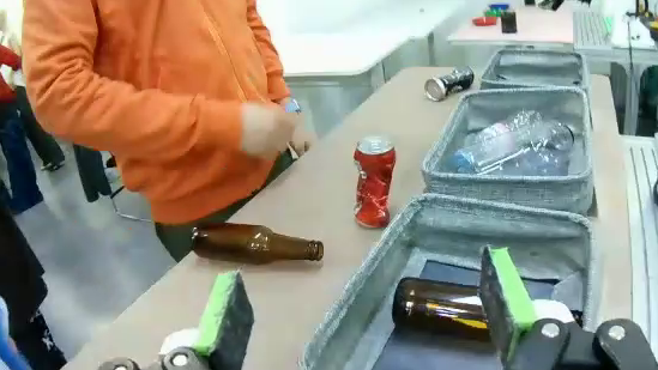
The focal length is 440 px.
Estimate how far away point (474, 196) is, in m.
0.520
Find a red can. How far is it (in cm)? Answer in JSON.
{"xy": [375, 151], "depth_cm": 56.0}
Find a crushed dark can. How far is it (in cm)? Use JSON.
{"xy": [440, 88], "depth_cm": 97.7}
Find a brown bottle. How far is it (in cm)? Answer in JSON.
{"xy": [251, 243], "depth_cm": 56.1}
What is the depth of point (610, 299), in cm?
40.6
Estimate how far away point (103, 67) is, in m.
0.609
